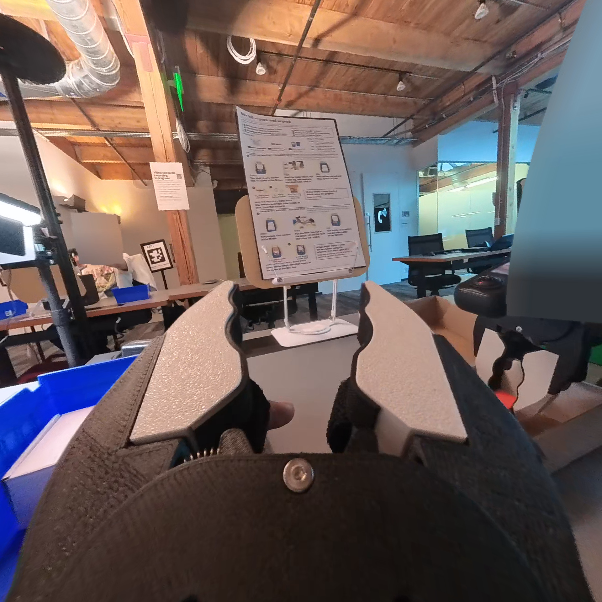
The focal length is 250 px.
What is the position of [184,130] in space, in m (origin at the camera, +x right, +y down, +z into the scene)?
(-1.721, -2.523, 3.732)

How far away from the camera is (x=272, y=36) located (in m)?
2.612

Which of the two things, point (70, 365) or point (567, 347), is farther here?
point (70, 365)

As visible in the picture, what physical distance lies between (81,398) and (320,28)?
155.41 inches

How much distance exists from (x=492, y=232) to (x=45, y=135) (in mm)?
7007

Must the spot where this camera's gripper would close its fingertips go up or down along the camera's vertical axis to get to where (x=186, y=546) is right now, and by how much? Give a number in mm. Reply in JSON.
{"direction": "down", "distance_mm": 49}

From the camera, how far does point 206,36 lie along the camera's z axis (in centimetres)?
288.5

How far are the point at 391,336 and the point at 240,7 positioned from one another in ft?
12.370

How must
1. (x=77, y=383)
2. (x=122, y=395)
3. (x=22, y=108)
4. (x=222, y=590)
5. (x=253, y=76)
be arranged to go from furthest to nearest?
(x=253, y=76) → (x=22, y=108) → (x=77, y=383) → (x=122, y=395) → (x=222, y=590)

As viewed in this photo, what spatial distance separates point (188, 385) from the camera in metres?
0.072

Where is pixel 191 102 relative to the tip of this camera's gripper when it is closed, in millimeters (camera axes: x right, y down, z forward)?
(-1749, -3162, 3890)

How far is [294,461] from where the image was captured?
0.051 meters

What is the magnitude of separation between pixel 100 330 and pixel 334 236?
1.627 m

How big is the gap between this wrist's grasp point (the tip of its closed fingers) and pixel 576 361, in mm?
267

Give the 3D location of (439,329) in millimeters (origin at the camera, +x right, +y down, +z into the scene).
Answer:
(229, 47, 418)

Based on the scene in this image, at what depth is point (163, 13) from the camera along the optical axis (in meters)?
2.076

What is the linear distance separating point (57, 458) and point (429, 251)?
12.627 ft

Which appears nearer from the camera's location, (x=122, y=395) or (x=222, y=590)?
(x=222, y=590)

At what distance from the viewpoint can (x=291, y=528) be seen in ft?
0.140

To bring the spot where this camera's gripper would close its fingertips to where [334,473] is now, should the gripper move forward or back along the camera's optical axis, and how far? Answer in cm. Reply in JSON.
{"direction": "back", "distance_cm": 9.4}

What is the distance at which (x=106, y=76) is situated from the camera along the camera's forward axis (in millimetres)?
2273

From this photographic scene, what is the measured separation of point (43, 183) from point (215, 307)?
64.96 inches

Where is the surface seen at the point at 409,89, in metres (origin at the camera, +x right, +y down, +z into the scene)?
(1.860, -3.627, 4.325)

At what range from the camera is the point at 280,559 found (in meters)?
0.040

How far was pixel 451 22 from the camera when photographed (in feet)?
10.039

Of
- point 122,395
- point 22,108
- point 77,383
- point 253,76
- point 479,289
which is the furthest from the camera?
point 253,76
